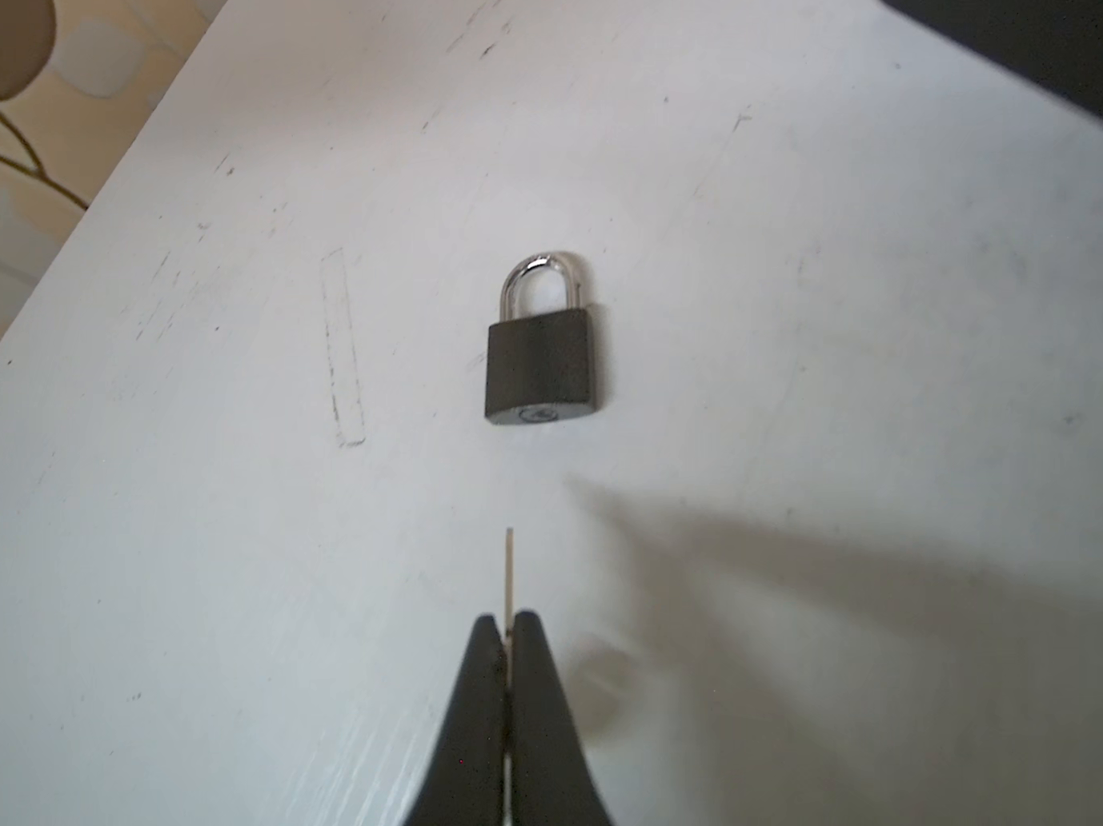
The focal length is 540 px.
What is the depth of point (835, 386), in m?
0.127
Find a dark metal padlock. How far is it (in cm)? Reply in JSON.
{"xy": [540, 374], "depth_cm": 15.2}
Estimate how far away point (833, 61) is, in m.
0.163
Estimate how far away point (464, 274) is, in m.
0.196
